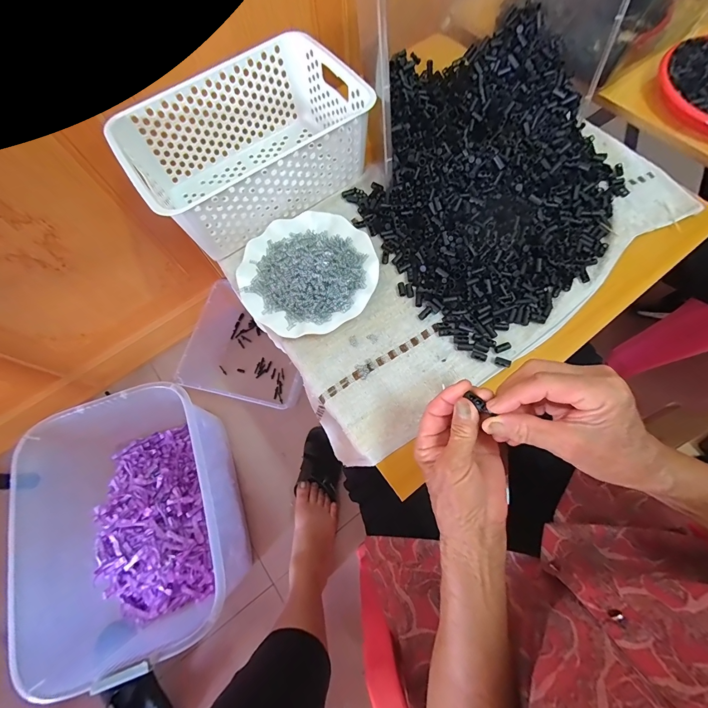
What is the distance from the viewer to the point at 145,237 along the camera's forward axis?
665mm

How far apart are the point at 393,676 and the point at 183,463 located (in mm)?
671

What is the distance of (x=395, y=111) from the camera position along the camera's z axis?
44.6 centimetres

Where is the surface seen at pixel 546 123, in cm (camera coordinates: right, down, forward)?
(25.9, -31.0, 44.6)

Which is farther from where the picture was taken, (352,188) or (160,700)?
(160,700)

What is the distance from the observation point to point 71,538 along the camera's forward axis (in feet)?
2.318

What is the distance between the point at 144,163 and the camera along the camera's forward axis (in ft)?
1.577

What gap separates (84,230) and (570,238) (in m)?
0.788

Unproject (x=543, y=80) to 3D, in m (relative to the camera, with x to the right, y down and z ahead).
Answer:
(0.261, -0.376, 0.455)

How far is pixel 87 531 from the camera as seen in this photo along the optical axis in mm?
741

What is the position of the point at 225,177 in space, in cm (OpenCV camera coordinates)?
(-20.7, -28.5, 53.6)

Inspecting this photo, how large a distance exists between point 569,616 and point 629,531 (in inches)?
5.48

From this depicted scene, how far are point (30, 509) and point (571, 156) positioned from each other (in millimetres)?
1105

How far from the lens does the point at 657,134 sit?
53.2cm

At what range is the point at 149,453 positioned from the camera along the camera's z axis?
83.9 centimetres

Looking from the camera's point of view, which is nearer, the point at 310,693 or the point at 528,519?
the point at 310,693

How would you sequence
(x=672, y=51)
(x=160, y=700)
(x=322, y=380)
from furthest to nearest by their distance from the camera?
(x=160, y=700)
(x=672, y=51)
(x=322, y=380)

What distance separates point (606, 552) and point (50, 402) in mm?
1169

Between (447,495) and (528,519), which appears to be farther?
(528,519)

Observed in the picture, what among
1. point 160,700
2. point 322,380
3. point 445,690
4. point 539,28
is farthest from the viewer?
point 160,700

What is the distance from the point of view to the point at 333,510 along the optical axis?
770 mm

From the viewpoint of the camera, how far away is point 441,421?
12.04 inches

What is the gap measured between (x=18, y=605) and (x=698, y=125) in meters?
1.341
